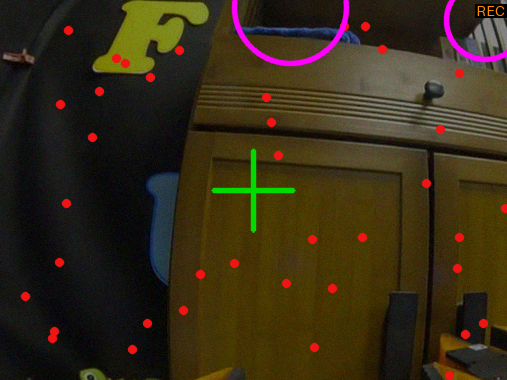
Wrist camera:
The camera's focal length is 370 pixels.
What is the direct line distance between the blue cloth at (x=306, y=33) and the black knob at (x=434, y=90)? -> 21.5 cm.
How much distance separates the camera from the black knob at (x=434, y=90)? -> 38.0 cm.
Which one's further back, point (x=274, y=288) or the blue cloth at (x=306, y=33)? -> The blue cloth at (x=306, y=33).
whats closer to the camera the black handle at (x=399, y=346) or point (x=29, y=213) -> The black handle at (x=399, y=346).
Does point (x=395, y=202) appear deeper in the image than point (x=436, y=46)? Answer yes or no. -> No.
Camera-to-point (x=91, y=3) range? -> 94.4 cm.
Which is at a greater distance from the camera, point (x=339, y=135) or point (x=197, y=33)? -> Point (x=197, y=33).
